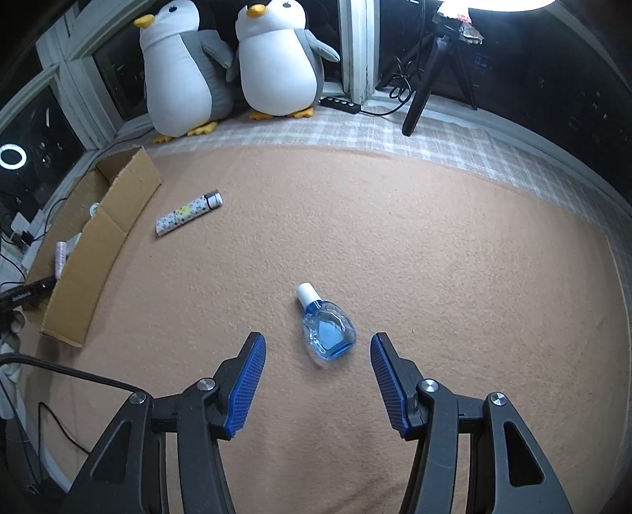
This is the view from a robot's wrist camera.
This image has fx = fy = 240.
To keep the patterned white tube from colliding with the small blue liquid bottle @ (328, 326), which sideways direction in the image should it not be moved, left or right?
Right
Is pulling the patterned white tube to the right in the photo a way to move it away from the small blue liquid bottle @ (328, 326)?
No
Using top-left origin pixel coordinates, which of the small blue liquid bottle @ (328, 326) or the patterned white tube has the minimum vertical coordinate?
The patterned white tube
